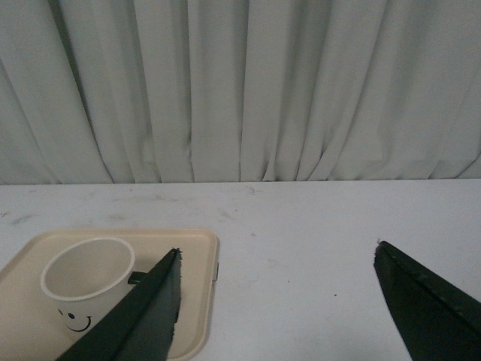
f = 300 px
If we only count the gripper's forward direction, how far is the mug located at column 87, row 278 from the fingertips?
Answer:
18.9 cm
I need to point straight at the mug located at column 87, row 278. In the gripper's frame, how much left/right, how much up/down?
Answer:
Left by 20.3 cm / down by 22.2 cm
